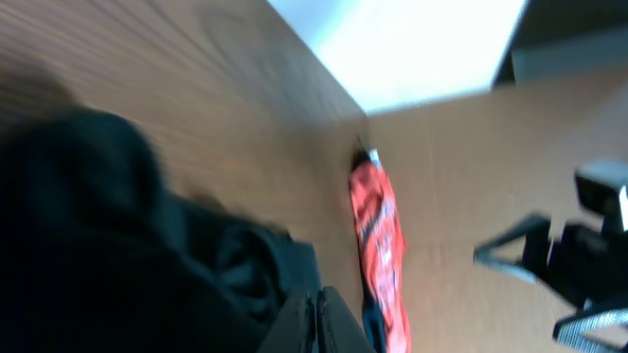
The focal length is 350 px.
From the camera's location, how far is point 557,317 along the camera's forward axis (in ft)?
2.828

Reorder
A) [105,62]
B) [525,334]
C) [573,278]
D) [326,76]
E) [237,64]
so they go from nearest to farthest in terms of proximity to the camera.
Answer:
[105,62]
[573,278]
[237,64]
[326,76]
[525,334]

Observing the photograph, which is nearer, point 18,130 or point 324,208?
point 18,130

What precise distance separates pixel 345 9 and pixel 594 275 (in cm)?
44.7

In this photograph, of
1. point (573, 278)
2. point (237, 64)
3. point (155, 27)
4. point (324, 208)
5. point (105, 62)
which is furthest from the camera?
point (324, 208)

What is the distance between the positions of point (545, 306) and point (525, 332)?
0.278 feet

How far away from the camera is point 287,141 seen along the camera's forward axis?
18.47 inches

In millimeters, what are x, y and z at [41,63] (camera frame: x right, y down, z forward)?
(-141, -59, 178)

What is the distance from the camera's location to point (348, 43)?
0.627m

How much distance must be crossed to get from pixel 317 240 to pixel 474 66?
58.9 cm

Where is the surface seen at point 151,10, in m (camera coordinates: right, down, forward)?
(-0.122, -0.125, 0.260)

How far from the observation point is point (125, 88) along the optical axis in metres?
0.226

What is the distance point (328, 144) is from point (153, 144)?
0.431 metres

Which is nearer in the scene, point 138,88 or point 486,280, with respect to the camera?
point 138,88

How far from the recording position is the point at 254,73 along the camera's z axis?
15.97 inches

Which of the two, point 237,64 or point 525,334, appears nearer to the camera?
point 237,64

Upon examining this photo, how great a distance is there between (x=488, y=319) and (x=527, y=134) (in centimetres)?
51.1

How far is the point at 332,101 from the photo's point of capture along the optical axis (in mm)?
718

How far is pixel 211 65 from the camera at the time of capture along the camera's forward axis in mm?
323

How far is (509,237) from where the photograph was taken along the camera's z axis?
319 mm

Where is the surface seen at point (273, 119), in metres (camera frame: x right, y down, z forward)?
(-0.051, -0.072, 0.439)

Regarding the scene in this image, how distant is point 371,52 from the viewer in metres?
0.674

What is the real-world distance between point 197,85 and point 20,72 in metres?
0.141
